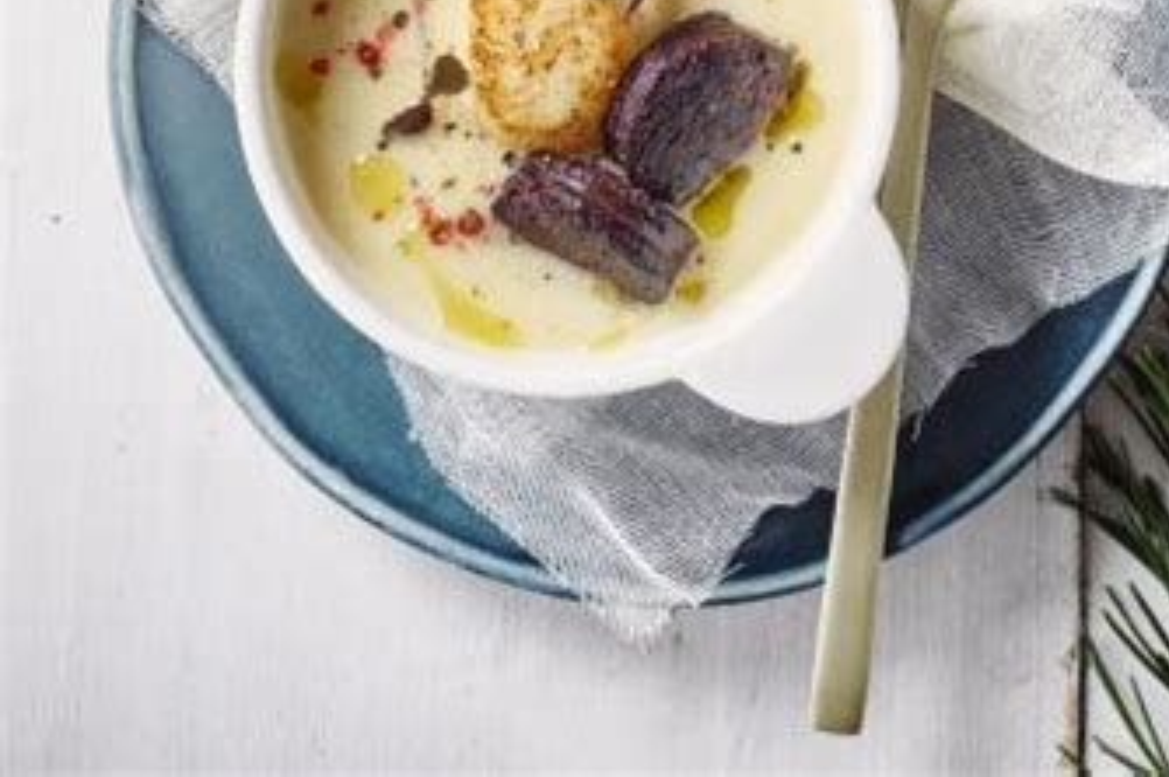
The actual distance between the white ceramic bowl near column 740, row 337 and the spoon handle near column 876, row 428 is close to 3.8 centimetres.
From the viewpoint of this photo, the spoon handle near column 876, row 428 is 77.0 centimetres away.
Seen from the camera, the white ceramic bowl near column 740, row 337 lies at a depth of 74.6 centimetres.
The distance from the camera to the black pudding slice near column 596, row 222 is 75.0 centimetres.
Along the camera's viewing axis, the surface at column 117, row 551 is 83.1 centimetres out.
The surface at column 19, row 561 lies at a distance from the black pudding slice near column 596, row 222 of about 15.9 centimetres.
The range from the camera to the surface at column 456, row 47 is 75.9 centimetres.
